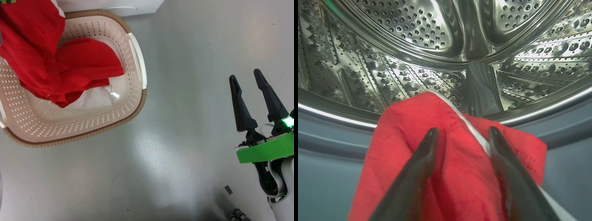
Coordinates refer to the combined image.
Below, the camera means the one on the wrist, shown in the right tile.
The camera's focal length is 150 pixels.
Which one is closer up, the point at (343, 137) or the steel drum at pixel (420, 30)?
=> point at (343, 137)
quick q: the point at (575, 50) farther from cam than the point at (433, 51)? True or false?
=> False
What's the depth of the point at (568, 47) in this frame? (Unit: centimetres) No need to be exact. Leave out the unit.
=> 21
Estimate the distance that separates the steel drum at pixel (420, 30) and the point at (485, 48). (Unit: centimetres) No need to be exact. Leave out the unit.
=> 14
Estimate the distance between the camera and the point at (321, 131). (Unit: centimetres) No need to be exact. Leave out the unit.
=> 12
